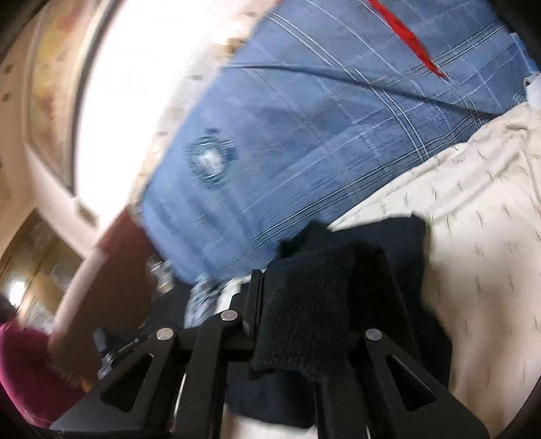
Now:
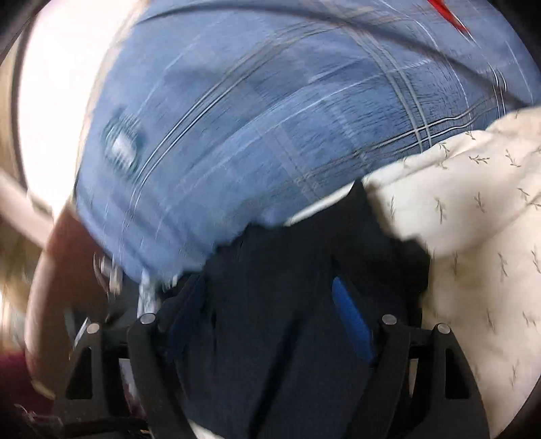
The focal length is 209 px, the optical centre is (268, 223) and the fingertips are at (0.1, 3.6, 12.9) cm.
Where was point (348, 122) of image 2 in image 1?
[376, 147]
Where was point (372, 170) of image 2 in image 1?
[392, 178]
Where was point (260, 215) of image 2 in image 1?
[318, 213]
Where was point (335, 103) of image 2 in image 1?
[368, 136]
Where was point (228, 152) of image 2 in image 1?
[301, 166]
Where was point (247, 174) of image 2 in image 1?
[313, 182]
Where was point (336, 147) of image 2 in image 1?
[370, 163]
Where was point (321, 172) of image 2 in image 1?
[360, 180]
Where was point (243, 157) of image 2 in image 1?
[311, 170]
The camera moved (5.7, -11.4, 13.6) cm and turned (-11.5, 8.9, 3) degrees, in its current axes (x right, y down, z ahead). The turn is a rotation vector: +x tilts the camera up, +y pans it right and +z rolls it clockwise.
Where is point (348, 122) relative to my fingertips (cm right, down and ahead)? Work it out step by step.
In image 1: (376, 147)
Lens distortion: too large to triangulate
Estimated depth ≈ 22.9 cm
Right of the camera ≈ 10.2 cm
Down from the camera ≈ -12.8 cm
Offset = (right, down, depth) − fingertips = (10.2, -12.8, 22.9) − (0.1, 3.6, 12.9) = (10.1, -16.4, 10.0) cm
Would the fingertips close on that exact spot? no
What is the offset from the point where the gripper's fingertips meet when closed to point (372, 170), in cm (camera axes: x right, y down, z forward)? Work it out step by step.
In image 1: (392, 178)
Lens distortion: too large to triangulate
Estimated depth ≈ 25.8 cm
Right of the camera ≈ 14.4 cm
Down from the camera ≈ -7.4 cm
Offset = (right, down, depth) − fingertips = (14.4, -7.4, 25.8) − (0.1, 3.6, 12.9) = (14.3, -11.0, 12.9) cm
Would the fingertips close on that exact spot? no
